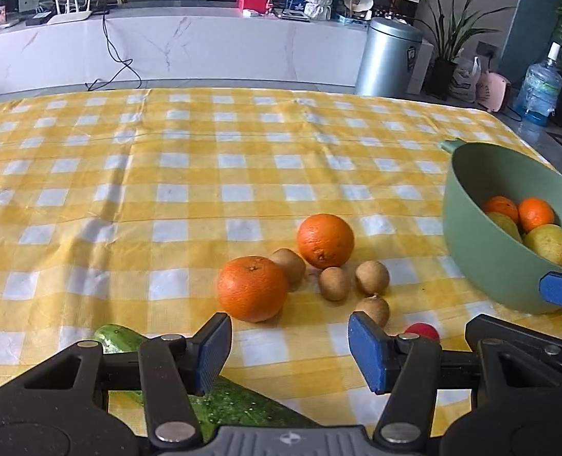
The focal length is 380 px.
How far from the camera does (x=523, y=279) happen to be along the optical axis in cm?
25.2

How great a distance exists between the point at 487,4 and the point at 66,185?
252.8 cm

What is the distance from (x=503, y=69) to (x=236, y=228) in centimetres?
267.2

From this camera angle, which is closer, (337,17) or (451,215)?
(451,215)

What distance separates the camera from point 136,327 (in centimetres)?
24.5

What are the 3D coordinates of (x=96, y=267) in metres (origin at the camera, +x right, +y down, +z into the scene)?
(-0.144, 0.031, 0.275)

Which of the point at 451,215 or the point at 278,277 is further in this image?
the point at 451,215

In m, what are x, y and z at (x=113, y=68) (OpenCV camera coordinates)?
(-0.757, -0.717, 1.507)

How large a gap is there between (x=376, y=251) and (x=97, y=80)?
1655 mm

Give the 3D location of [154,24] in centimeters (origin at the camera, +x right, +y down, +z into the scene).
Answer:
(-55.2, -88.3, 143.5)

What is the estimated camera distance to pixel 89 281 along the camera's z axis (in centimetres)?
26.3

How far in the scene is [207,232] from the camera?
12.74 inches

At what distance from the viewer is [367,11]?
1722 mm

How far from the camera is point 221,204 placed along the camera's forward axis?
1.164 feet

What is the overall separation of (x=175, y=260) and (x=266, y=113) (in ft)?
0.968

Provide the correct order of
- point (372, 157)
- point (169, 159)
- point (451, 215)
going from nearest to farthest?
point (451, 215)
point (169, 159)
point (372, 157)

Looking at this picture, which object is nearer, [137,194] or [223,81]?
[137,194]

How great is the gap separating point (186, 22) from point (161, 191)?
1.437m

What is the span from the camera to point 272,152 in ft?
1.435

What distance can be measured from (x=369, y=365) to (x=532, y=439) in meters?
0.066

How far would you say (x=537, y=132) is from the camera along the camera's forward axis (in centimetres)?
198.4

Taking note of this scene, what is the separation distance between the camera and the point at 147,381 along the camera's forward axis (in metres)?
0.078

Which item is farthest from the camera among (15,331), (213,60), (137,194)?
(213,60)
